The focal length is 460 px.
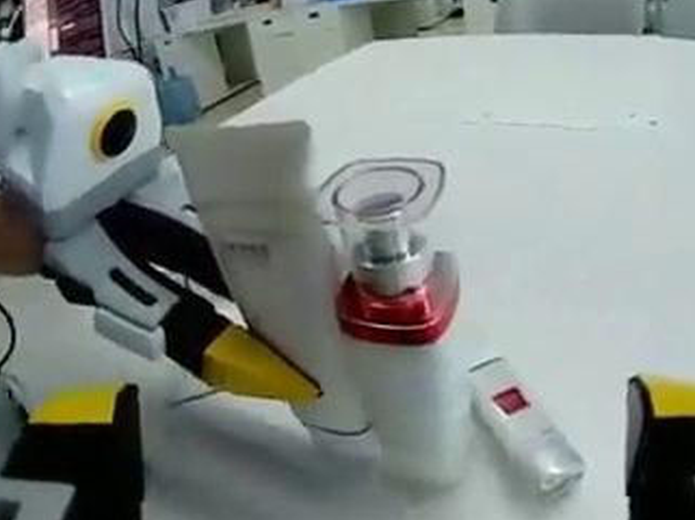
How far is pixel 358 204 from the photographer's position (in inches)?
5.22

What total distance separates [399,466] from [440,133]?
1.471 feet

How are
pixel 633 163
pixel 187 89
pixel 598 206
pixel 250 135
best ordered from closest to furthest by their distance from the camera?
pixel 250 135 → pixel 598 206 → pixel 633 163 → pixel 187 89

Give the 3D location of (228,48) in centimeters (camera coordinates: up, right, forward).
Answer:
(185.2, -110.9, 368.7)

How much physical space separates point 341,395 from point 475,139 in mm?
414

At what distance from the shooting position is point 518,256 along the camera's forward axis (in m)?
0.337

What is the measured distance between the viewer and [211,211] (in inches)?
6.28

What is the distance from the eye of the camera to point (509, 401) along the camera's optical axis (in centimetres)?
20.9

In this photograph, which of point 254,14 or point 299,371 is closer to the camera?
point 299,371

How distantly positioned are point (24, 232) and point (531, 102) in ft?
2.017

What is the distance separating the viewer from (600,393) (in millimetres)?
225

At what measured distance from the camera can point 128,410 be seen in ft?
0.310

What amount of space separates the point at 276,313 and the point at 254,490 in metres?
0.127

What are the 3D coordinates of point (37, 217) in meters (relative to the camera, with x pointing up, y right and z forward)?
(0.012, -0.134, 0.164)

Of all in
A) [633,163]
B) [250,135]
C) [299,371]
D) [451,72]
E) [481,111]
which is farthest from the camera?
[451,72]

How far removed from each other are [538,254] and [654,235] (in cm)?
10.5

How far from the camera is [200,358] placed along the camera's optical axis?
0.573ft

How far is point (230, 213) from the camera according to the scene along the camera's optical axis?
0.156 metres

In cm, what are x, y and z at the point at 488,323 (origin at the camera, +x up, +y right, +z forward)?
(-4.4, 9.2, 29.2)

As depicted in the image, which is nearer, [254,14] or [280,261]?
[280,261]

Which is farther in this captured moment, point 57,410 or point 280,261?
point 280,261

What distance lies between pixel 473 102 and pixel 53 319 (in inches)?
24.12

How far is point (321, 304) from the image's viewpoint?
0.530 feet
